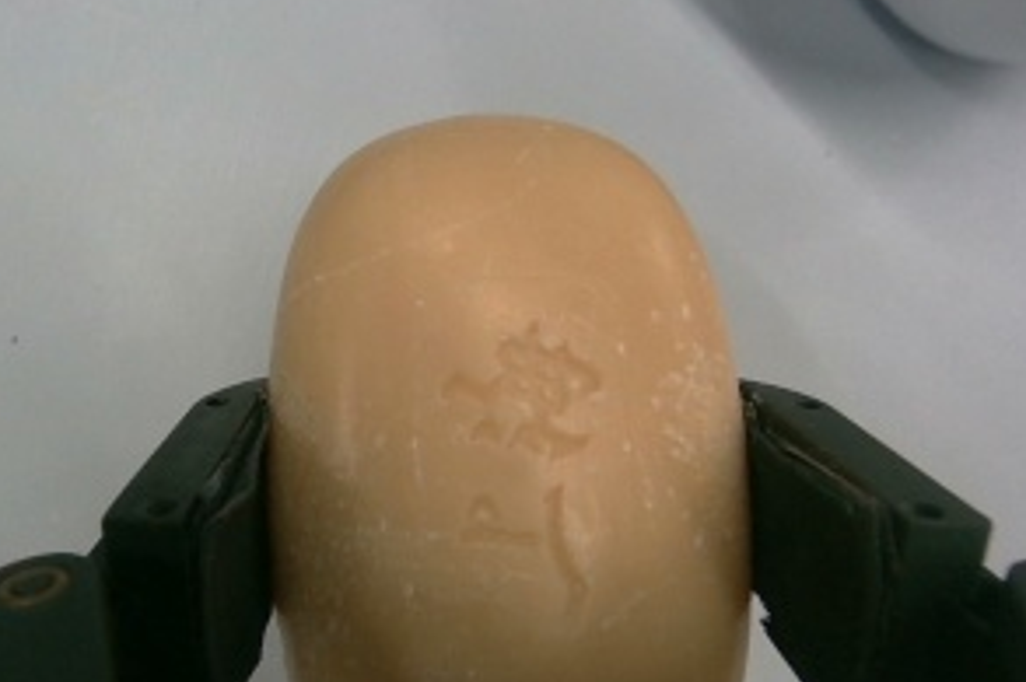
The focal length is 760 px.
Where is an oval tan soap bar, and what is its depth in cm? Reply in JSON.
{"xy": [509, 536], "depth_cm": 7.3}
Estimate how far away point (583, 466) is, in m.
0.075
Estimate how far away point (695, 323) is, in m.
0.084
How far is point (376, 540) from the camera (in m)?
0.075
